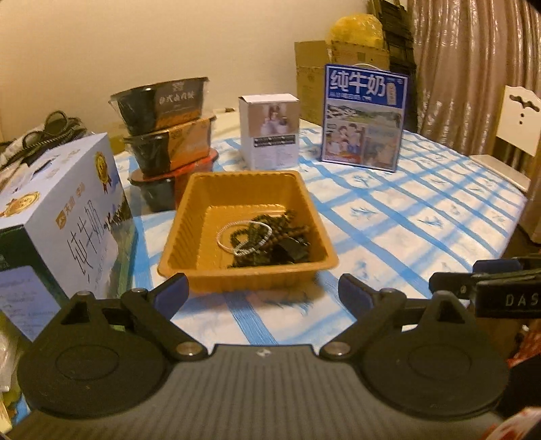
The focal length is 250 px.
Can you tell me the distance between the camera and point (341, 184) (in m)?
0.576

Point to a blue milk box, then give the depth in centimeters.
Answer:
(363, 117), 59.7 centimeters

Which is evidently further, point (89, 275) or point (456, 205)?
point (456, 205)

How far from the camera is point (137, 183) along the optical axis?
447mm

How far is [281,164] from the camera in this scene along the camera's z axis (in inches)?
25.82

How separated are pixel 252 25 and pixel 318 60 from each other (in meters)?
0.511

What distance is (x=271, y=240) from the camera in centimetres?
35.0

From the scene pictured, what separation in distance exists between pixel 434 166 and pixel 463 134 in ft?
3.838

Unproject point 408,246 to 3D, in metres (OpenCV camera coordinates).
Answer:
(0.251, 0.056, 0.381)

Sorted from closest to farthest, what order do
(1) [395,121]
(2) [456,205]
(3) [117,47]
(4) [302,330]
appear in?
1. (4) [302,330]
2. (2) [456,205]
3. (1) [395,121]
4. (3) [117,47]

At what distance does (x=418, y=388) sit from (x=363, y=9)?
2058 millimetres

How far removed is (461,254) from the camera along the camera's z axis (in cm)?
34.8

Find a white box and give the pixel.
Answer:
[269, 130]

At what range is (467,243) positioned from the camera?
36.8 centimetres

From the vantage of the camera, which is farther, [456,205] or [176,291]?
[456,205]

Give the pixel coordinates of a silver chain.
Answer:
(244, 234)

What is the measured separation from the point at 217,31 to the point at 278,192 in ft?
3.626

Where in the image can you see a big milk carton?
(64, 217)

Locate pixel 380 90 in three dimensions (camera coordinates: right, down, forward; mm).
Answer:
(304, -317, 543)

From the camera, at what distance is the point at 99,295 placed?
214 mm

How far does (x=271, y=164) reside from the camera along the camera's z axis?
649mm
